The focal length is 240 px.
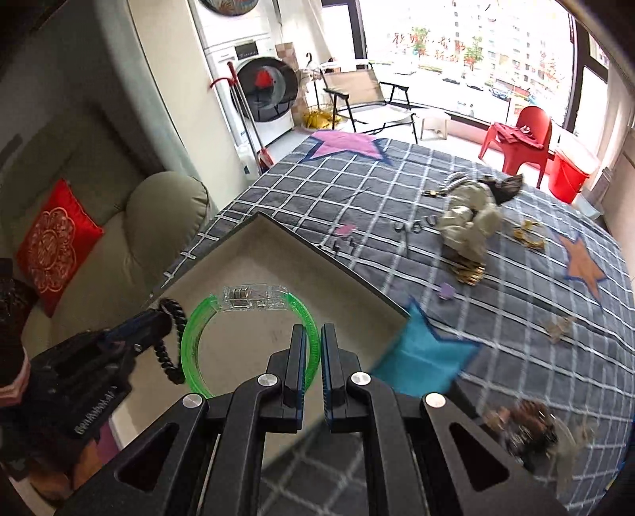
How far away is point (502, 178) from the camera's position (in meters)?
0.316

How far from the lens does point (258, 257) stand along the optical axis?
281mm

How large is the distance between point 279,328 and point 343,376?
0.497ft

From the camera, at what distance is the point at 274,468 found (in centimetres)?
15.2

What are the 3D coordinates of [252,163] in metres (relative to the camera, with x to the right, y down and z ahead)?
(-0.330, -0.613, 1.272)

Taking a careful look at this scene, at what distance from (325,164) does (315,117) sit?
171.2cm

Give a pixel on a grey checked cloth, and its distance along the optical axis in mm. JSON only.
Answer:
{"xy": [397, 206], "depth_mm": 301}

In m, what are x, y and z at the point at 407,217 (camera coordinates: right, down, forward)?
(0.123, -0.068, 0.288)

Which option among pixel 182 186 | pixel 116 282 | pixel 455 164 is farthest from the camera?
pixel 182 186

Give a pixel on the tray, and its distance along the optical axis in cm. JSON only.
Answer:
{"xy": [254, 270], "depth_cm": 27.1}

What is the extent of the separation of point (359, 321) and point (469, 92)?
212.2 cm

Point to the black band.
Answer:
(175,314)

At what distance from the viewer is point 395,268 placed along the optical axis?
24.8 cm

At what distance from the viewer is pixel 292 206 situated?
33.2cm

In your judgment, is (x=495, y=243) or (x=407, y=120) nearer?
(x=495, y=243)

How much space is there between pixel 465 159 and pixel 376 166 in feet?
0.617

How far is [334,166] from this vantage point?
38.2 centimetres

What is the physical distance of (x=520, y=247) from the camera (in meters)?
0.231

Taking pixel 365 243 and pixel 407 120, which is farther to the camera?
pixel 407 120

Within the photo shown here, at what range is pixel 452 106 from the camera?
1398 millimetres

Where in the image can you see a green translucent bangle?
(199, 334)
